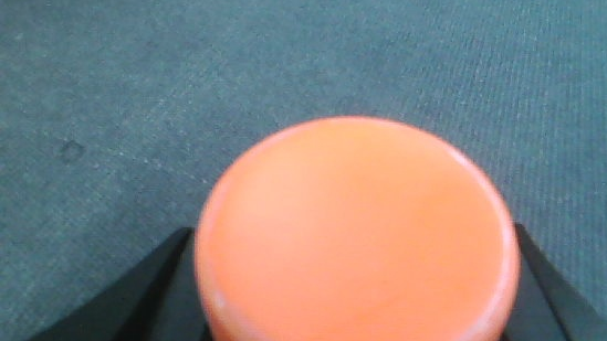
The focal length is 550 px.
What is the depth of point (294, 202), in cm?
7.8
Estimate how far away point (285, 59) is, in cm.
21.4
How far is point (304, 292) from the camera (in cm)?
6.8
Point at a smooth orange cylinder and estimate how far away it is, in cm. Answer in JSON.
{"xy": [357, 251], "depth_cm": 7.3}
